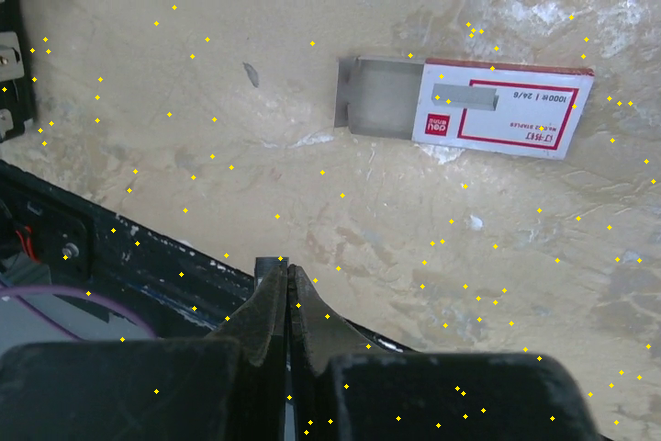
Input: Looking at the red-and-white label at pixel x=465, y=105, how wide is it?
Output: roughly 3.7 cm
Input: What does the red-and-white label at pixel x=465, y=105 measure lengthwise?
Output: roughly 6.7 cm
